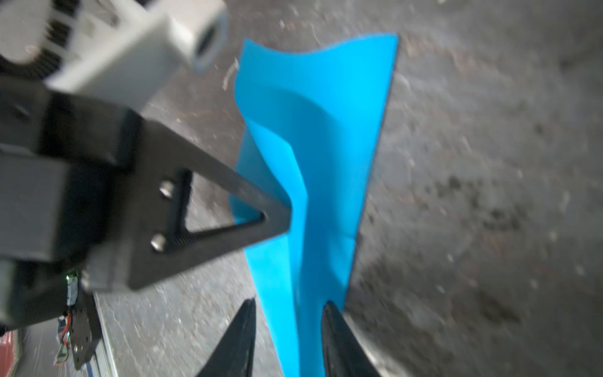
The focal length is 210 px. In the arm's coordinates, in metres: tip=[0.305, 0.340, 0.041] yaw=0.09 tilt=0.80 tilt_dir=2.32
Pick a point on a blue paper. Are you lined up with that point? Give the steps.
Blue paper: pixel (311, 100)
Where the gripper would land, going straight down: (310, 294)
Error right in the picture ~ 0.001 m
Error up in the picture ~ 0.106 m
Picture right, in the arm's axes = (cos(yaw), sin(yaw)) = (cos(0.09), sin(0.09)) = (0.996, 0.090)
Picture up, in the arm's axes = (-sin(yaw), cos(yaw)) = (-0.090, 0.996)
Move = error right * picture right + error up * picture up = 0.001 * (0.996, 0.090) + 0.106 * (-0.090, 0.996) = (-0.009, 0.106) m
Goal = tip + move = (0.305, 0.340) + (-0.009, 0.106) = (0.296, 0.446) m
Length of the move = sqrt((-0.009)**2 + 0.106**2) = 0.106 m
Lined up (within 0.02 m)? 0.106 >= 0.02, so no
